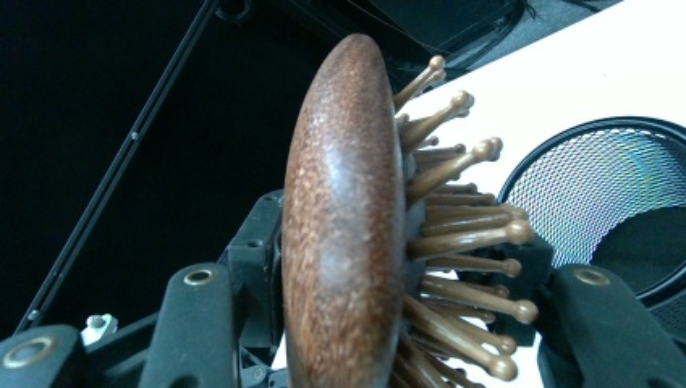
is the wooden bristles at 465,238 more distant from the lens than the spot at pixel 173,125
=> No
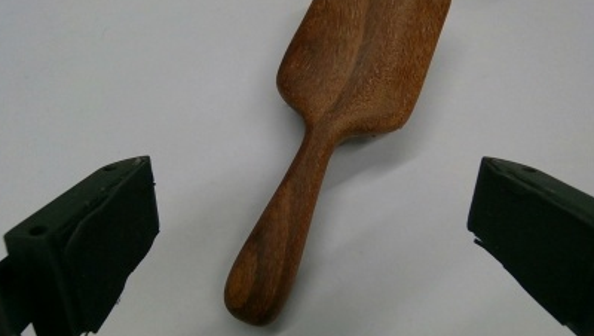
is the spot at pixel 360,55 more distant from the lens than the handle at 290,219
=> Yes
